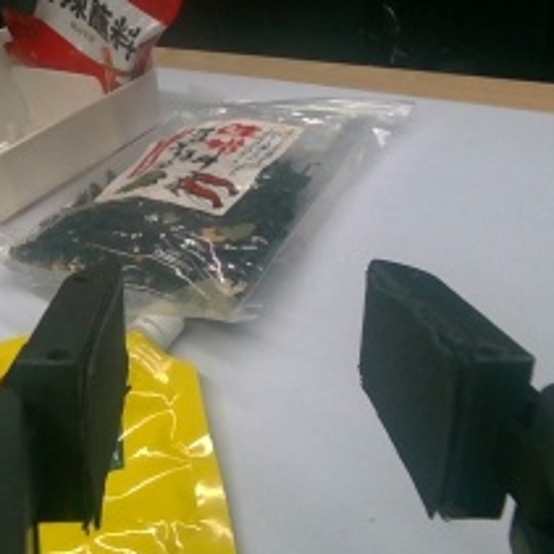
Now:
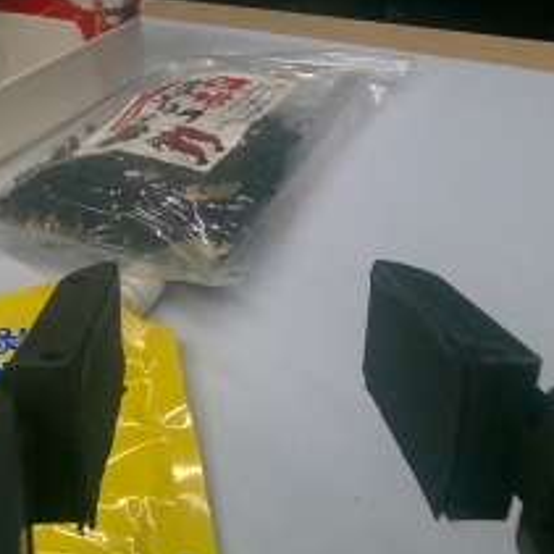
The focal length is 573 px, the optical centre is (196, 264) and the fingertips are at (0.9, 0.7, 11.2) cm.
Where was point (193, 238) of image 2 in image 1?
[210, 277]
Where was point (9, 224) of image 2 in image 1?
[36, 266]
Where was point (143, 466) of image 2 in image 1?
[169, 492]
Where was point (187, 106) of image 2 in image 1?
[201, 153]
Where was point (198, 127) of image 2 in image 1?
[212, 172]
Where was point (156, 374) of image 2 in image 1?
[178, 405]
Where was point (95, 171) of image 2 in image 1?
[117, 216]
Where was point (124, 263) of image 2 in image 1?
[145, 301]
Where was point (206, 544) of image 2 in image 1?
out of view
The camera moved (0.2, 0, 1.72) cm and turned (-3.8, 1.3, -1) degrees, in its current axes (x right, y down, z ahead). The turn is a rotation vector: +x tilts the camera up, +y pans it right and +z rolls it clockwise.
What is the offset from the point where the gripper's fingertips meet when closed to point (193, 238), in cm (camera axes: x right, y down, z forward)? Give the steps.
In image 1: (210, 277)
Lens distortion: small
Corrected for the turn = (210, 277) rotated by (3.8, -1.3, 1) degrees = (197, 239)
Shift in x = 197 - 193 = 4 px, too small to triangulate
Depth by eye ≈ 25.7 cm
Right of the camera = (x - centre x) * depth / focal length = (193 - 196) * 25.7 / 573 = -0.1 cm
Down from the camera = (y - centre y) * depth / focal length = (238 - 264) * 25.7 / 573 = -1.2 cm
Offset = (right, down, depth) - fingertips = (-0.1, -1.2, 25.7) - (0.9, 0.7, 11.2) = (-1.0, -1.9, 14.5) cm
Between the fingers? no
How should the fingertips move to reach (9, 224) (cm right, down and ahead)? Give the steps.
In image 1: (36, 266)
Lens distortion: small
Corrected for the turn = (36, 266) rotated by (3.8, -1.3, 1) degrees = (22, 225)
Shift in x = 22 - 9 = 13 px
Pixels from centre = 22 - 196 = -174 px
Depth = (focal length * move right - pixels from centre * move ahead) / shift = (573 * 0.2 - (-174) * 1.72) / 13 = (114.6 - (-299.28)) / 13 = 413.88 / 13 = 31.8 cm
Right of the camera = (x - centre x) * depth / focal length = (9 - 196) * 31.8 / 573 = -10.4 cm
Down from the camera = (y - centre y) * depth / focal length = (224 - 264) * 31.8 / 573 = -2.2 cm
Offset = (right, down, depth) - fingertips = (-10.4, -2.2, 31.8) - (0.9, 0.7, 11.2) = (-11.3, -2.9, 20.6) cm
Between the fingers? no
